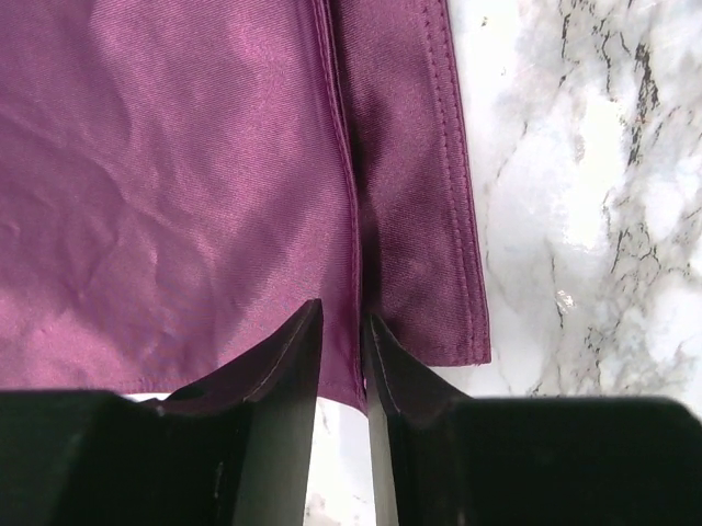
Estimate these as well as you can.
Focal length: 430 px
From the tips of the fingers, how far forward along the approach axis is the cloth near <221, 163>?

about 4.3 cm

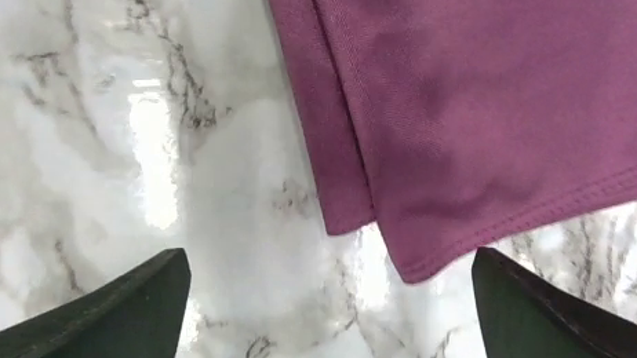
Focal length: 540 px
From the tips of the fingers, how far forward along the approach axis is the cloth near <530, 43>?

about 6.6 cm

